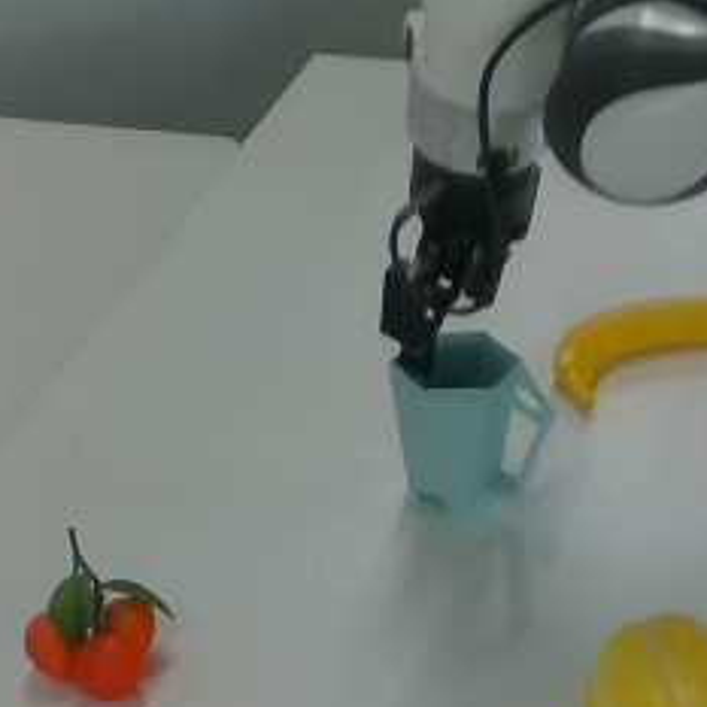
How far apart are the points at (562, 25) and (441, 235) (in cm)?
16.1
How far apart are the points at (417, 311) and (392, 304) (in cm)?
1.8
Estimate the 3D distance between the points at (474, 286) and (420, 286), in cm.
13.5
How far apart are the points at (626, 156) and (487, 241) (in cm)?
24.8
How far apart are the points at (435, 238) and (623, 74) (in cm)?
23.0
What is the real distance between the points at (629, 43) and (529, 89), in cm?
11.7
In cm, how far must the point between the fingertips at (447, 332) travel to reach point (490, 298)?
3.8
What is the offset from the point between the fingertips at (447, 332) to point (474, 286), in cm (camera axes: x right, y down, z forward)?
1.9, -3.2, 0.9
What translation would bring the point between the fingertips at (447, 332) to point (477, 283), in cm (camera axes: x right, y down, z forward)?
2.1, -3.3, 0.6
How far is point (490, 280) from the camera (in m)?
1.223
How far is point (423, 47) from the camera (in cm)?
103.2
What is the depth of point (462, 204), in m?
1.090
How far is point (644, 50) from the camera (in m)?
0.896
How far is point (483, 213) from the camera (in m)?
1.093
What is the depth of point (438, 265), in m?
1.127
